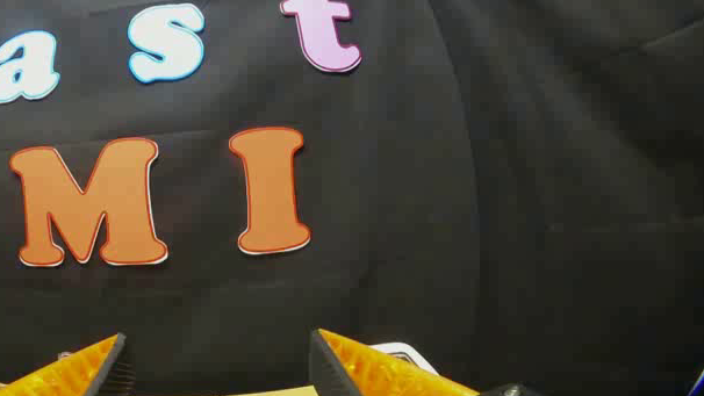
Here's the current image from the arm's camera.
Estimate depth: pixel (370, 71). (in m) Depth: 0.943 m.
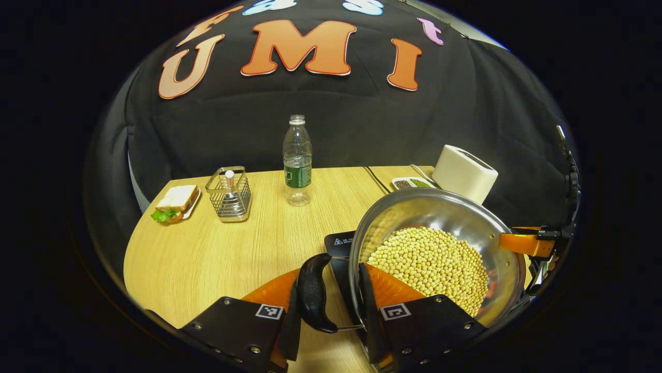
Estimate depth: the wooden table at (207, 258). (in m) Depth: 0.236 m.
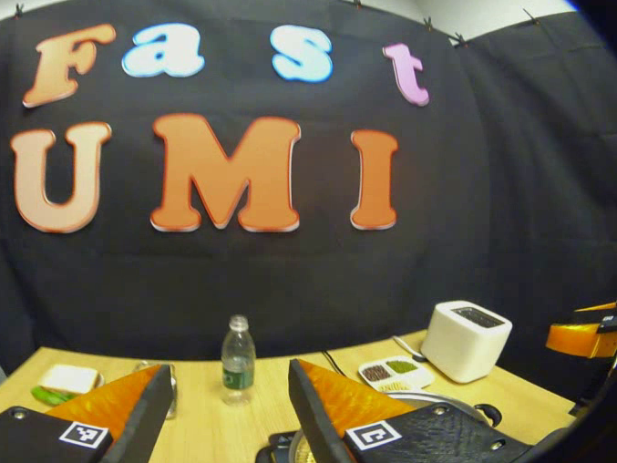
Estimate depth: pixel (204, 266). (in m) Depth: 0.714 m.
